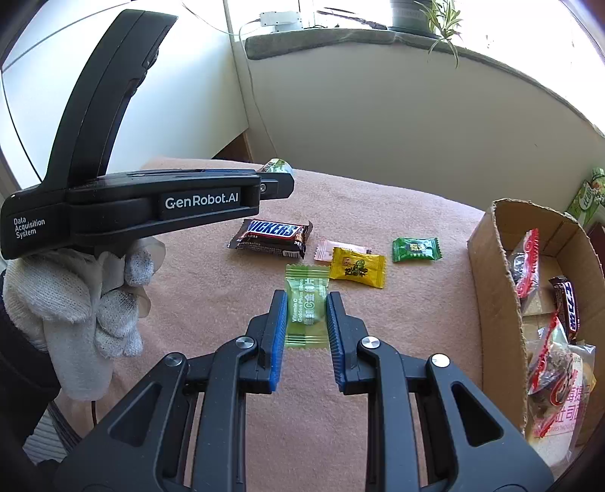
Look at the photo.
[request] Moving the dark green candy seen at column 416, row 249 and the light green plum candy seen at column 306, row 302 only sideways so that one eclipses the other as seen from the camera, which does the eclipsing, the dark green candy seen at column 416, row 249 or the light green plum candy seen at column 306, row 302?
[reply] the light green plum candy
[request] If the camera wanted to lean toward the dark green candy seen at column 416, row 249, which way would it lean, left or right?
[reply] right
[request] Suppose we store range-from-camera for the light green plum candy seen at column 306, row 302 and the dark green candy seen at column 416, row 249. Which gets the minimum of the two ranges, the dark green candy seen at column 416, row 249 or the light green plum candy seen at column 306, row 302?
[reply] the light green plum candy
